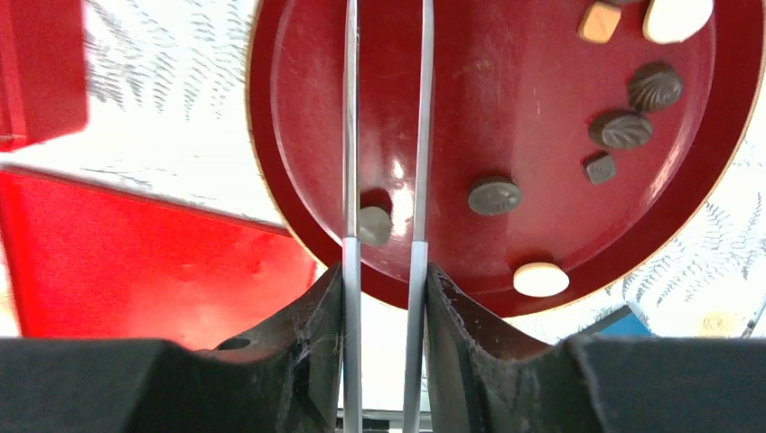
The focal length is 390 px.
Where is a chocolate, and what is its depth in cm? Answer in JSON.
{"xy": [655, 86], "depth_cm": 23.0}
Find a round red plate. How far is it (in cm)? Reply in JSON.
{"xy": [527, 81], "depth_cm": 24.7}
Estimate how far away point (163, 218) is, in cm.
30.1
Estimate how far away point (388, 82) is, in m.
0.250
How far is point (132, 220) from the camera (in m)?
0.303
